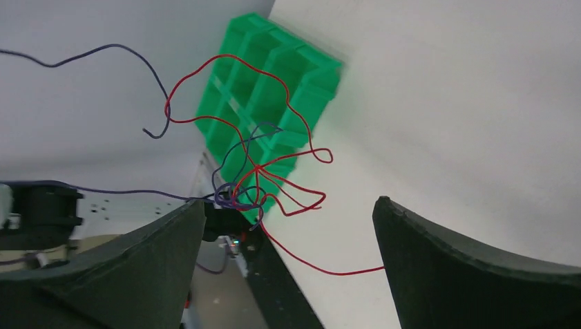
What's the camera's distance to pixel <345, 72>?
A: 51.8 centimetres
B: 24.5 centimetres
A
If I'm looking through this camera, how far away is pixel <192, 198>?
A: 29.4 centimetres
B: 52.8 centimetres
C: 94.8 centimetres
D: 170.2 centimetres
C
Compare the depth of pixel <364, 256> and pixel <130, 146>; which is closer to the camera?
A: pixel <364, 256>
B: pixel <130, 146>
A
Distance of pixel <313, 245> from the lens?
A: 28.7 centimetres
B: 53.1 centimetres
B
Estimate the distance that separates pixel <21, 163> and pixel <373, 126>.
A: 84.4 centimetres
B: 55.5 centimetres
A
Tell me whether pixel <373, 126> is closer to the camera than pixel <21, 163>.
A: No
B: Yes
B
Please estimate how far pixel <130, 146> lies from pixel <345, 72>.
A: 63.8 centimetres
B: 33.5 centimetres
A
